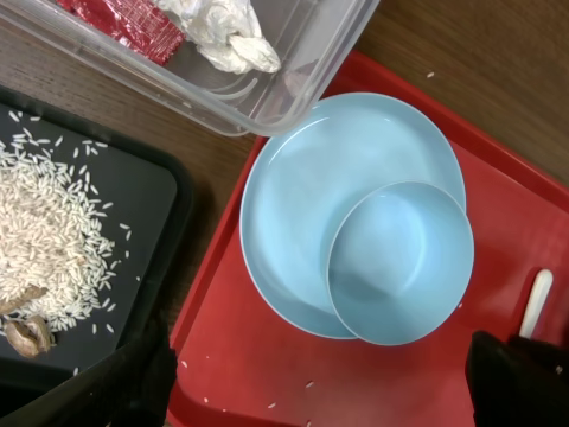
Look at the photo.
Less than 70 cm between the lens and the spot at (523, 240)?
yes

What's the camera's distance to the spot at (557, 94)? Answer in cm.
Roughly 34.0 cm from the viewpoint.

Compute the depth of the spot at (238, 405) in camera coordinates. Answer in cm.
That's 30.0 cm.

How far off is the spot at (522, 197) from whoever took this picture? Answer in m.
Maybe 0.340 m.

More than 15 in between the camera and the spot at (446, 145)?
no

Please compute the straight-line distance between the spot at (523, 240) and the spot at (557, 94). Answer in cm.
About 14.3 cm.

